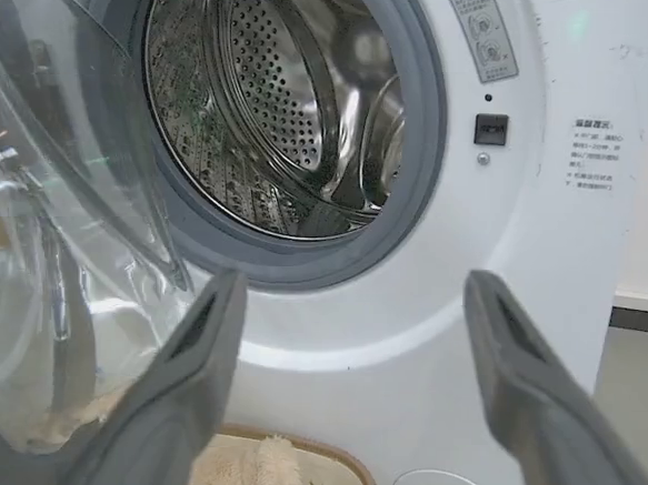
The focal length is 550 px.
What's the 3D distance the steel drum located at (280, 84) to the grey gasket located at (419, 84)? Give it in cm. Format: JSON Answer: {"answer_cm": 48.6}
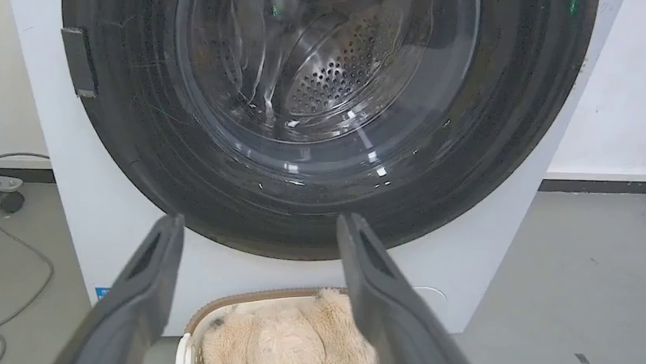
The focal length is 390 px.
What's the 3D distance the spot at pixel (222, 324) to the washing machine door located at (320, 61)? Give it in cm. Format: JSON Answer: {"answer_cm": 35.3}
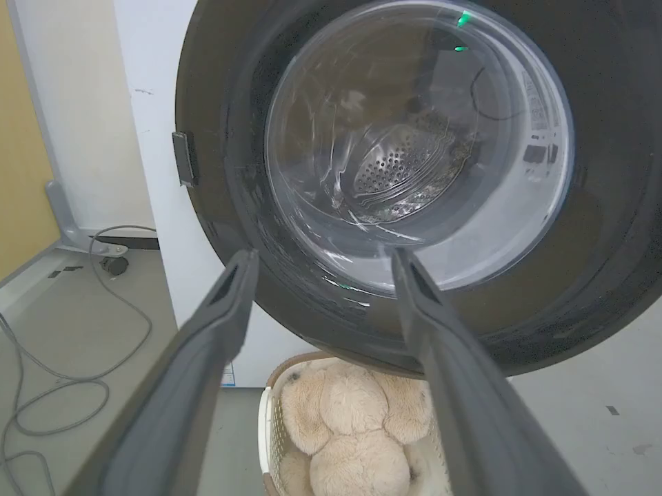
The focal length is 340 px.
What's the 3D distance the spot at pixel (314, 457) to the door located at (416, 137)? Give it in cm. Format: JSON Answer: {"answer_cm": 46.2}
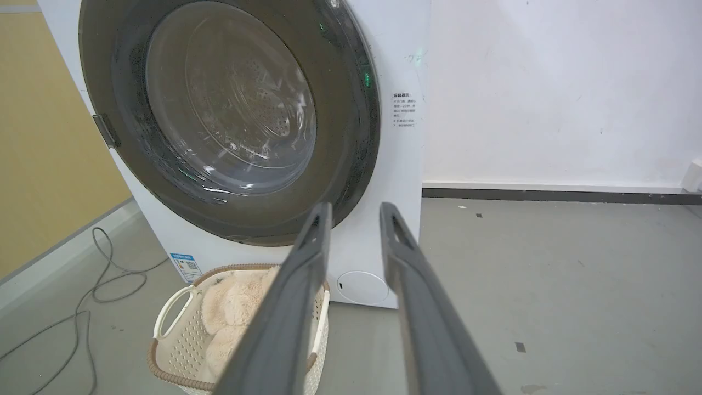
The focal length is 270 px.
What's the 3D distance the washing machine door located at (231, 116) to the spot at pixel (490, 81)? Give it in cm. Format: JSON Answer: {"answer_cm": 70.3}
